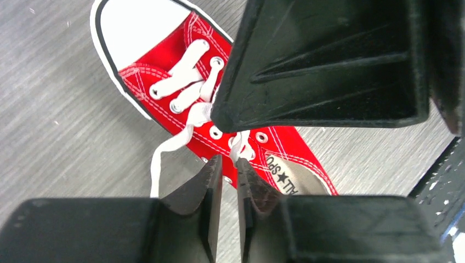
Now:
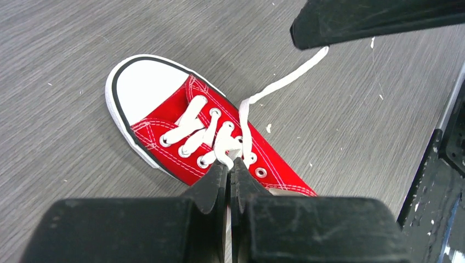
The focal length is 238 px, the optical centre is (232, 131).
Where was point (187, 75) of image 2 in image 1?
[188, 13]
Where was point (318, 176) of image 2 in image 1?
[330, 143]
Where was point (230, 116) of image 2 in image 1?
hidden
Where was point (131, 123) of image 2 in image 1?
[118, 68]
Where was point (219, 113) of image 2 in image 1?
[221, 64]
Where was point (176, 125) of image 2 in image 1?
[170, 74]
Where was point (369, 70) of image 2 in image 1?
hidden
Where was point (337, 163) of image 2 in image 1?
[354, 131]
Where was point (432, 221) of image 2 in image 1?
[446, 202]
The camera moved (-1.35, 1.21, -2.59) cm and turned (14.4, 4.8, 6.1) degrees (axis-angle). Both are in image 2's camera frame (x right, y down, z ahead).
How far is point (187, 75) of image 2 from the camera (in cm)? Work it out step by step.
In image 1: (188, 13)
Lens distortion: small
With the camera's turn undone = (188, 13) rotated by (-14.4, -4.8, -6.1) degrees = (163, 85)
Shift in x = 163 - 187 = -24 px
Pixels from centre = 163 - 232 = -69 px
Depth = (focal length * move right - pixels from centre * move ahead) / shift = (238 * (-1.35) - (-69) * (-2.59)) / (-24) = (-321.3 - 178.71) / (-24) = -500.01 / (-24) = 20.8 cm
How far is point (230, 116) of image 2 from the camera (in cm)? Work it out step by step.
In image 1: hidden, so can't triangulate
Depth: about 20.0 cm
